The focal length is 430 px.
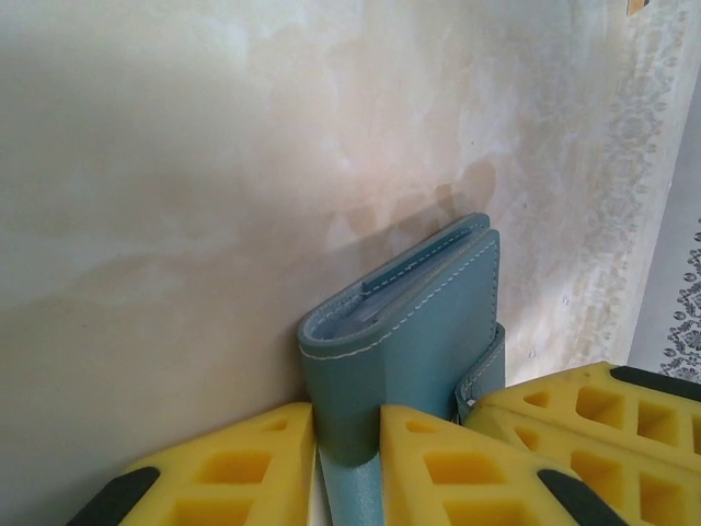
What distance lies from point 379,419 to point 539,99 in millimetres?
137

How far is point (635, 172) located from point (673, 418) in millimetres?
317

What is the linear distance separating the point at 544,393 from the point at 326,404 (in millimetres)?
61

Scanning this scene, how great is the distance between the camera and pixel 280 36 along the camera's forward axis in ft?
0.235

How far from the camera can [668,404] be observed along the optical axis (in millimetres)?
104

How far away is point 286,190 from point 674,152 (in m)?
0.606

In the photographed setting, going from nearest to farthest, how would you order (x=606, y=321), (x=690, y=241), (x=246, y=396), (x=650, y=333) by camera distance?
1. (x=246, y=396)
2. (x=606, y=321)
3. (x=690, y=241)
4. (x=650, y=333)

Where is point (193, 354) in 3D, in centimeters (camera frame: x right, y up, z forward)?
(-2.5, -1.5, 7.2)

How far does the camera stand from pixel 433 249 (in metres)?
0.116

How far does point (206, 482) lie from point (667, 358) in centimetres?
78.7

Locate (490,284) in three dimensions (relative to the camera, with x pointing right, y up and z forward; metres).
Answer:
(0.043, -0.005, 0.127)

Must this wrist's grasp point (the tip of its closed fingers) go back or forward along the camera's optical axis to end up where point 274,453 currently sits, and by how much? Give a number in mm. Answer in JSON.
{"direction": "back", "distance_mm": 25}

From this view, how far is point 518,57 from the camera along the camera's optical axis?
0.141 metres

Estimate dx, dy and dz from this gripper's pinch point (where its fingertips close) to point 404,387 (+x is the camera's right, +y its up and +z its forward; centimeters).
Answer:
(1.3, 0.8, 0.1)

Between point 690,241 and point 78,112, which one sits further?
point 690,241

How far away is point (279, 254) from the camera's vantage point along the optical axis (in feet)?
0.268

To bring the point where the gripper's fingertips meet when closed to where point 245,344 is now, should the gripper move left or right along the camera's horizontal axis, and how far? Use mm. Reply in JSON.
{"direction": "left", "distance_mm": 19}

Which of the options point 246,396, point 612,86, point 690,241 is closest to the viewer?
point 246,396

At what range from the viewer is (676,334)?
2.095 ft

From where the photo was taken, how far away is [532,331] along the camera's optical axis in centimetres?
22.0

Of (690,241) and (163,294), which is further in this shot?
(690,241)

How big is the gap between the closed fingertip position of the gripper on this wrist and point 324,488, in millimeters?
26

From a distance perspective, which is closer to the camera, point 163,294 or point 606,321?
point 163,294

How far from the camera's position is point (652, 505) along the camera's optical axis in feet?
0.301

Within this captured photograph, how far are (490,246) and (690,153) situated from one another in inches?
26.34

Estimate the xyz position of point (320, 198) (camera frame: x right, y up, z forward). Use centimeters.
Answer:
(-0.5, 1.4, 8.7)

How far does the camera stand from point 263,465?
2.79 inches
